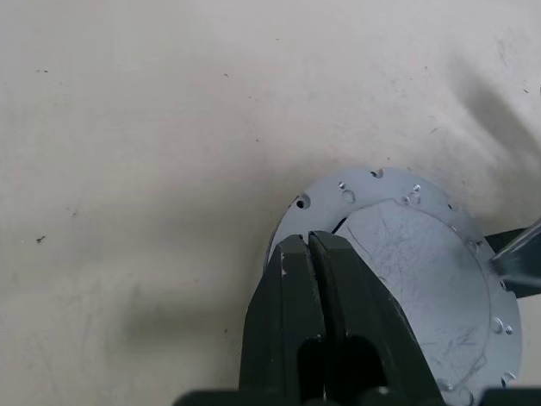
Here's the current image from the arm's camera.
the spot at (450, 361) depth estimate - 0.104 m
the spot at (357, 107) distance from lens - 0.180 m
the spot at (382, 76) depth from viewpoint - 0.193 m
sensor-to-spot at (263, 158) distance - 0.150 m
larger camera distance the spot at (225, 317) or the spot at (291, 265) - the spot at (225, 317)
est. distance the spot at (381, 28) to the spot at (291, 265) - 0.189 m
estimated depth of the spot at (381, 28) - 0.207 m
